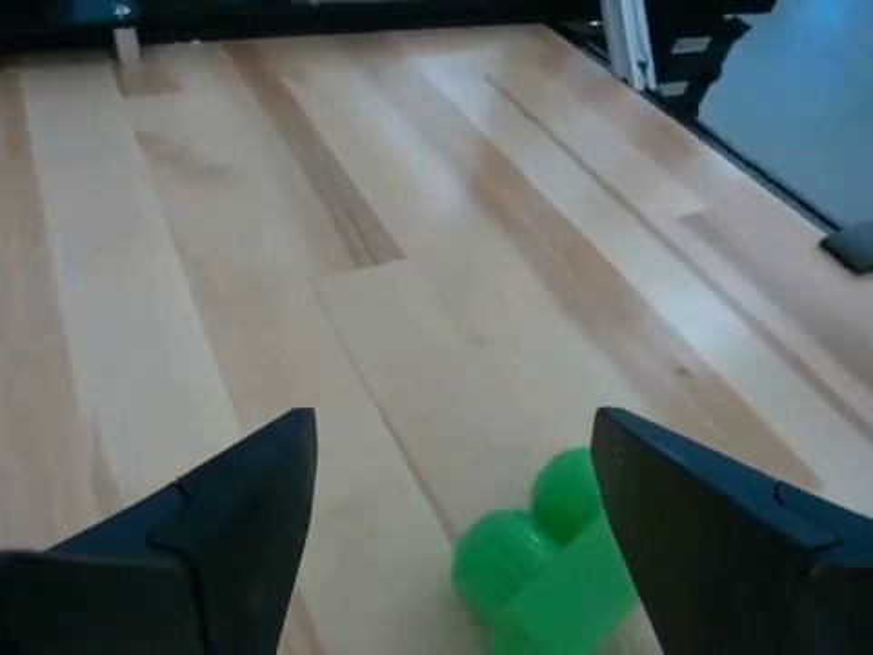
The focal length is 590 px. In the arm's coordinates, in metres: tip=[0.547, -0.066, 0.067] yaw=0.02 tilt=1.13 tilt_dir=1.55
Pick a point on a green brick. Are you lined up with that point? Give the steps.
Green brick: pixel (539, 563)
Spot straight below the gripper: (423, 588)
Offset right in the picture ≈ 0.027 m
Offset up in the picture ≈ -0.003 m
Picture right, in the arm's axes = (cos(yaw), sin(yaw)) = (cos(0.02), sin(0.02)) = (1.000, 0.020)
Picture up, in the arm's axes = (-sin(yaw), cos(yaw)) = (-0.020, 1.000)
Move = offset right · picture right + offset up · picture up = 0.027 · (1.000, 0.020) + (-0.003) · (-0.020, 1.000) = (0.027, -0.002) m
New position = tip + move = (0.547, -0.066) + (0.027, -0.002) = (0.574, -0.068) m
Length of the move = √(0.027² + (-0.002)²) = 0.027 m
Lined up (within 0.02 m)? 0.027 ≥ 0.02, so no
